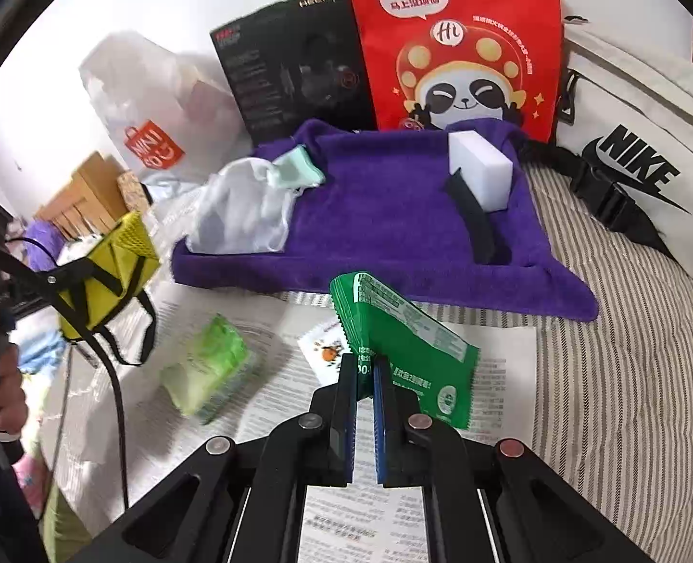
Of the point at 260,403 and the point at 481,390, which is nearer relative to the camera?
the point at 481,390

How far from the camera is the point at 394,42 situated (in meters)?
0.251

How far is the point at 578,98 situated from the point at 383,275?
0.301 metres

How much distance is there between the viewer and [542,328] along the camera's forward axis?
0.175m

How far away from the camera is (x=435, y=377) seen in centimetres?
14.1

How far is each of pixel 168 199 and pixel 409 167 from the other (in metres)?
0.428

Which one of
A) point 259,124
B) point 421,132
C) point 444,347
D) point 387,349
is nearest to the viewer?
point 387,349

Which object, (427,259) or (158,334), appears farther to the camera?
(158,334)

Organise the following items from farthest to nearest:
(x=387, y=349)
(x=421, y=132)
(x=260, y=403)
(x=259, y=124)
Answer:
1. (x=259, y=124)
2. (x=421, y=132)
3. (x=260, y=403)
4. (x=387, y=349)

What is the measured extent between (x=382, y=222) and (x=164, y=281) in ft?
0.872

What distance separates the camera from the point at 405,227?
0.260 m

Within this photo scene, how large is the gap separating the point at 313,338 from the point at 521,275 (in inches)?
6.01

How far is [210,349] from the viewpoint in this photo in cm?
20.3

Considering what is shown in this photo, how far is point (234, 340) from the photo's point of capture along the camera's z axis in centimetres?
20.2

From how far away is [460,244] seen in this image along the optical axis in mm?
232

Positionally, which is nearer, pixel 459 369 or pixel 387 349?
pixel 387 349

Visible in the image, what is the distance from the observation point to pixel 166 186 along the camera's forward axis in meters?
0.440

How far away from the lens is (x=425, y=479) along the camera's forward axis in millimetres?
60

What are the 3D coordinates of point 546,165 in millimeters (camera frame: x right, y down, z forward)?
(244, -147, 283)

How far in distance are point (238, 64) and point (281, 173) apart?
20.3 centimetres

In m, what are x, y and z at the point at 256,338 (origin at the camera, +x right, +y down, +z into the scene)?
(-0.073, 0.046, 0.229)

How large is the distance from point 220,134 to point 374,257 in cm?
34.4

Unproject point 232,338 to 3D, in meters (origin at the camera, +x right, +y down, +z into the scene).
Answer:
(-0.084, 0.042, 0.204)
